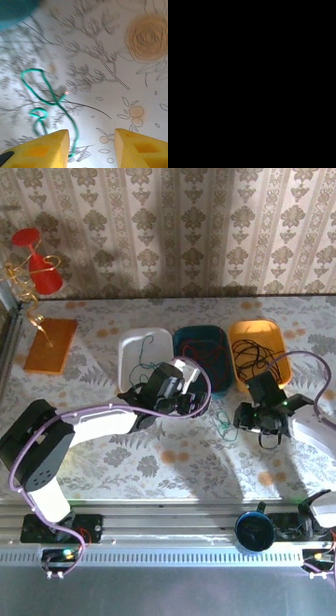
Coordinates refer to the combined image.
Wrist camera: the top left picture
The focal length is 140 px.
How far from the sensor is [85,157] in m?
0.142

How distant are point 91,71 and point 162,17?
0.073 meters

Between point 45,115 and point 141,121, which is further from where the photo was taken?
point 45,115

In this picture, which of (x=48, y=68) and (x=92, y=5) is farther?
(x=48, y=68)

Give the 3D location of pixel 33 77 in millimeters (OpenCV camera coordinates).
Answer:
(-53, -7, 147)

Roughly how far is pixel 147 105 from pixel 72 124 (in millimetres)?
75

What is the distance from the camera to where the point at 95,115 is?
13.3 centimetres

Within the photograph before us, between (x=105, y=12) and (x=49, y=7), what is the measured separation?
55mm

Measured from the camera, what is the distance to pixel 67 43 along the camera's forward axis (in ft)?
0.431

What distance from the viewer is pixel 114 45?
12.0 centimetres

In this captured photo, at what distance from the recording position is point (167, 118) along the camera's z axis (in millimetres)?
115

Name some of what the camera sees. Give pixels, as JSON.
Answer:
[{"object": "green cable", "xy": [51, 92]}]

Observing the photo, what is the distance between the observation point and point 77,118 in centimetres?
13.9

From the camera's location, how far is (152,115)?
11.8 centimetres

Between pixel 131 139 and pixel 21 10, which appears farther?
pixel 21 10

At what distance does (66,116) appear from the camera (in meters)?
0.142

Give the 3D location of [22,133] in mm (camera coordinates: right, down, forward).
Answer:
(-72, 58, 161)

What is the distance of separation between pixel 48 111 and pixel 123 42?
0.102m
